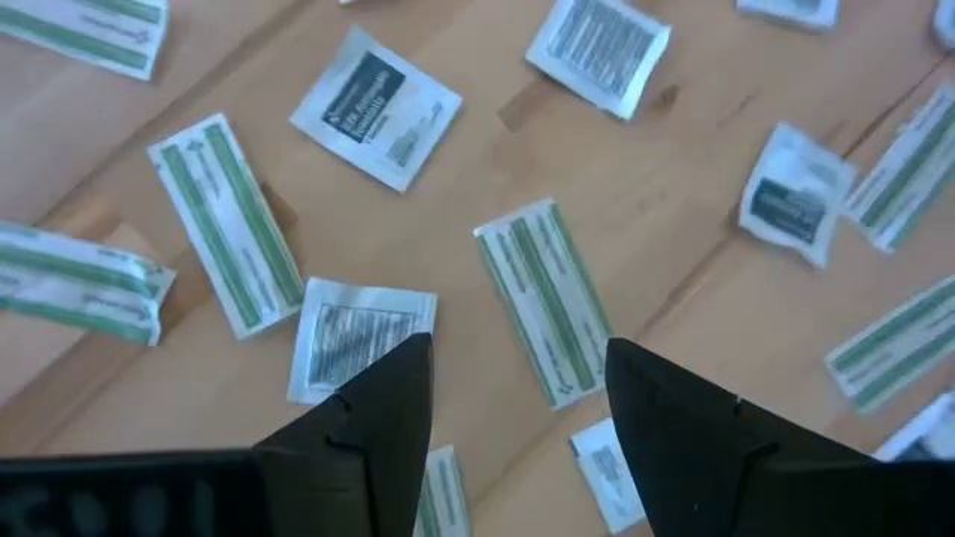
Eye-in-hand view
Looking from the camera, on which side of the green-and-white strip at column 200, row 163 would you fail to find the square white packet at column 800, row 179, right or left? left
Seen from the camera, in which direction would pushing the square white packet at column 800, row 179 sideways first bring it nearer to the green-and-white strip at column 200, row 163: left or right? left
